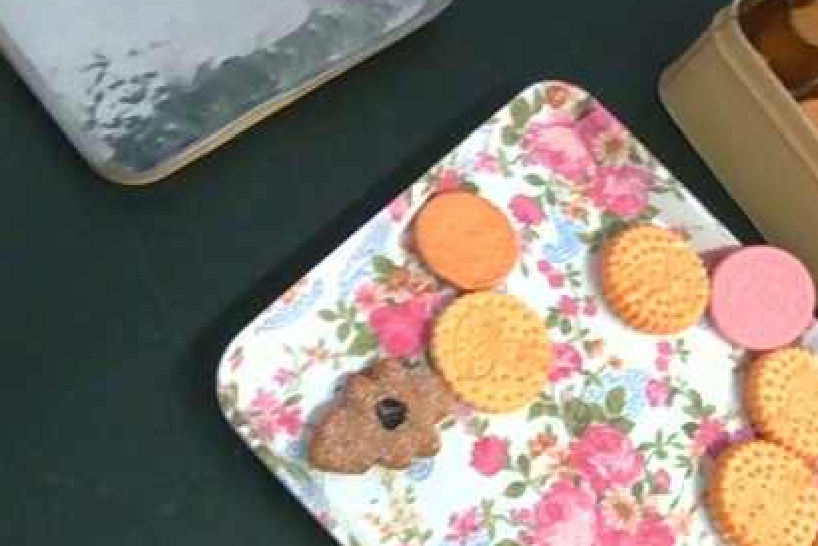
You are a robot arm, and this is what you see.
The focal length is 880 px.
Which way should the wrist shift in the image, right or left, to go from hovering above the orange swirl cookie near (492,354) to hovering above the pink cookie near (758,284)?
Answer: right
If the wrist camera were rolled a half turn about its viewing axis before the shot, which side of the pink cookie near (758,284) would the orange swirl cookie near (492,354) appear on, left or right?
Answer: right
Relative to the floral tray near (540,544), is the camera's pointing error a rightward one?
Answer: no
For a narrow frame that holds only half the photo, right or left, which half should go in so the part of the floral tray near (540,544) is excluded?
Answer: left
